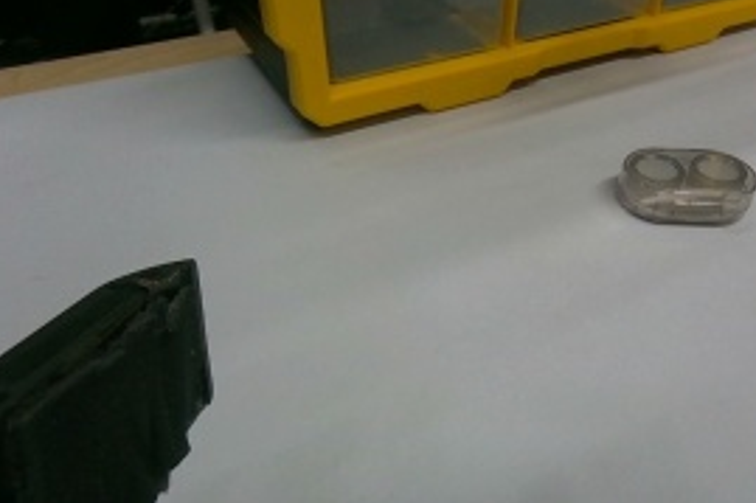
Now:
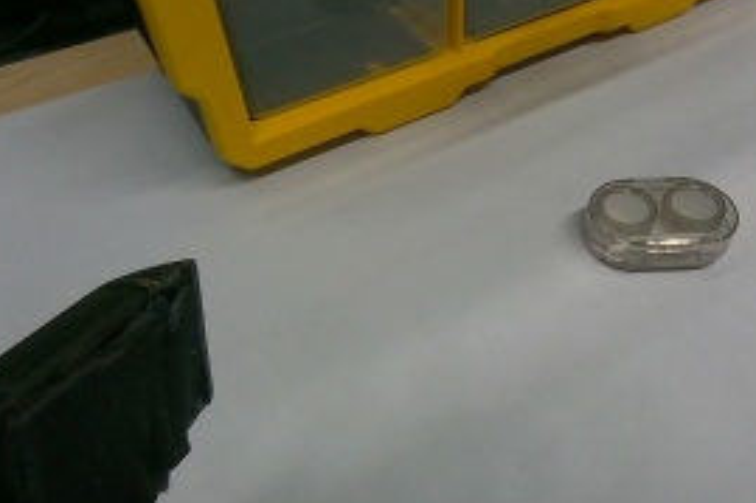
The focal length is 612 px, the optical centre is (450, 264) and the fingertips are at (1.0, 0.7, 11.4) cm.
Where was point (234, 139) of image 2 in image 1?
[314, 94]
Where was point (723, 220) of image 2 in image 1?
[744, 182]
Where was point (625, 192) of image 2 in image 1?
[656, 157]
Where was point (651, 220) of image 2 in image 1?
[680, 179]
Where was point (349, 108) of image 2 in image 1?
[412, 82]
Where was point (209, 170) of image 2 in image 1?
[283, 129]
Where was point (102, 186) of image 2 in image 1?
[189, 134]
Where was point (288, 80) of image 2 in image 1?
[363, 51]
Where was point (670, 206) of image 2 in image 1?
[696, 169]
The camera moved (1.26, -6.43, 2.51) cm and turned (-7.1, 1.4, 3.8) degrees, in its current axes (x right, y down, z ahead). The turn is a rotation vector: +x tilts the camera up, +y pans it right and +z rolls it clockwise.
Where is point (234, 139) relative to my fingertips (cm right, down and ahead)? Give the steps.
Same point in image 1: (314, 94)
Lens distortion: small
Without the rotation = (314, 94) rotated by (7.1, -1.4, -3.8) degrees = (278, 18)
Parallax in y = 18 - 139 = -121 px
Pixels from centre = 18 - 264 = -246 px
Depth = (focal length * move down - pixels from centre * move ahead) / parallax = (612 * (-6.43) - (-246) * 2.51) / (-121) = (-3935.16 - (-617.46)) / (-121) = -3317.7 / (-121) = 27.4 cm
Right of the camera = (x - centre x) * depth / focal length = (234 - 450) * 27.4 / 612 = -9.7 cm
Down from the camera = (y - centre y) * depth / focal length = (139 - 264) * 27.4 / 612 = -5.6 cm
Offset = (right, down, depth) - fingertips = (-9.7, -5.6, 27.4) - (1.0, 0.7, 11.4) = (-10.7, -6.3, 16.0) cm
Between the fingers? no
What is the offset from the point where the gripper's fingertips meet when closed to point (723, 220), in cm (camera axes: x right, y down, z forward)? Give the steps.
Same point in image 1: (744, 182)
Lens distortion: small
Without the rotation = (744, 182) rotated by (7.1, -1.4, -3.8) degrees = (725, 85)
Parallax in y = 85 - 220 = -135 px
Pixels from centre = 85 - 264 = -179 px
Depth = (focal length * move down - pixels from centre * move ahead) / parallax = (612 * (-6.43) - (-179) * 2.51) / (-135) = (-3935.16 - (-449.29)) / (-135) = -3485.87 / (-135) = 25.8 cm
Right of the camera = (x - centre x) * depth / focal length = (723 - 450) * 25.8 / 612 = 11.5 cm
Down from the camera = (y - centre y) * depth / focal length = (220 - 264) * 25.8 / 612 = -1.9 cm
Offset = (right, down, depth) - fingertips = (11.5, -1.9, 25.8) - (1.0, 0.7, 11.4) = (10.5, -2.6, 14.4) cm
Between the fingers? no
